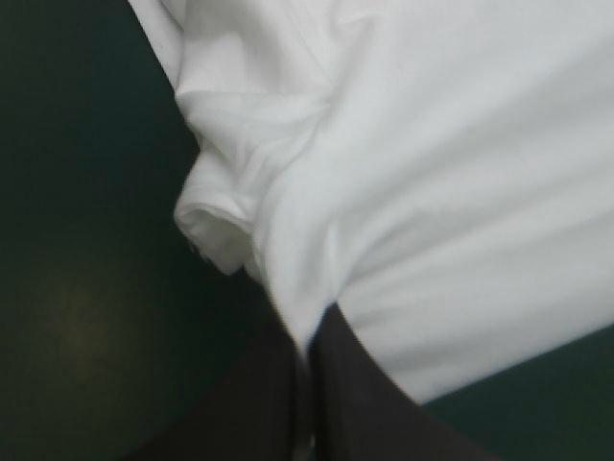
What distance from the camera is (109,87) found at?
234 mm

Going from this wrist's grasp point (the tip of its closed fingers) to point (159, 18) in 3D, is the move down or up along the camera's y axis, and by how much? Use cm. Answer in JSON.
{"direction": "up", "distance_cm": 12.3}

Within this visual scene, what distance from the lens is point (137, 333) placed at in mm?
235

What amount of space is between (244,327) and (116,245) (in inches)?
2.95

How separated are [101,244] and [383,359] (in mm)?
146

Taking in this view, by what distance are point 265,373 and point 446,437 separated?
31 millimetres

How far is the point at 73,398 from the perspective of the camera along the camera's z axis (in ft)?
0.761

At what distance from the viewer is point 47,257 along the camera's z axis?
9.13 inches

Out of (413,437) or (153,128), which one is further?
(153,128)

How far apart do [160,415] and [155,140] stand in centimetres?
13.5

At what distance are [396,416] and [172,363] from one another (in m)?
0.191

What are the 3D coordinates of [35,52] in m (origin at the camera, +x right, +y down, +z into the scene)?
(-0.129, -0.075, 0.232)

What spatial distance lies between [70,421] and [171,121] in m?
0.153

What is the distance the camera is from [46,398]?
23.1 cm

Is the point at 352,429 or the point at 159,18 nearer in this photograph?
the point at 352,429

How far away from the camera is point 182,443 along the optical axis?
0.062 meters

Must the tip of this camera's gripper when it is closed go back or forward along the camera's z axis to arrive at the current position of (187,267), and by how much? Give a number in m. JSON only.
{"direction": "forward", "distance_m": 0.117}

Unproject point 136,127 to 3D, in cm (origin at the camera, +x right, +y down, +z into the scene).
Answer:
(-8.2, -3.9, 23.5)

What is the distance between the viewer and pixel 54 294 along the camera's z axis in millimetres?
232

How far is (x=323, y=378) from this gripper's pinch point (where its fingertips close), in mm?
38

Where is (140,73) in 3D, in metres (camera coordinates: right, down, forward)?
(-0.080, -0.066, 0.235)

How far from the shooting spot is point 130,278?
0.770 feet

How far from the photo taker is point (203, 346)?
237 mm

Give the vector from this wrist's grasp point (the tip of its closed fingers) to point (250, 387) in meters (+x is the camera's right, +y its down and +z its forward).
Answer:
(-0.010, -0.002, -0.043)
